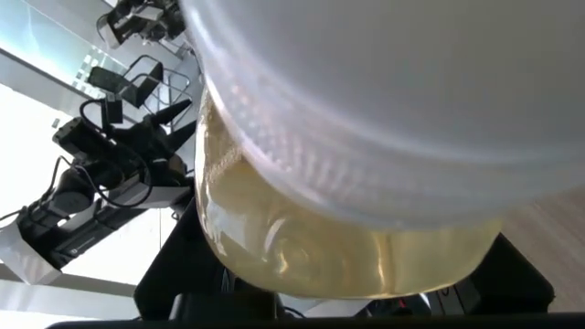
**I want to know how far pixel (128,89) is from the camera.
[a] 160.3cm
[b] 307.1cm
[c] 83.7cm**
b

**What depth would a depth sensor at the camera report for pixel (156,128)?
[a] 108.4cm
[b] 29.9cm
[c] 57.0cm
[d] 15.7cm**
c

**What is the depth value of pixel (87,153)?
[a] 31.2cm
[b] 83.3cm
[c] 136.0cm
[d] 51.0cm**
d

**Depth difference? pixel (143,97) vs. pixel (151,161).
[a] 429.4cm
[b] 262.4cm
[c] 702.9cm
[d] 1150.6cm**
b

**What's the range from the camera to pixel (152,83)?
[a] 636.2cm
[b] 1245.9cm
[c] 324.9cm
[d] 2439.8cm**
c

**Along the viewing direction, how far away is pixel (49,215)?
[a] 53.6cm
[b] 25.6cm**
a

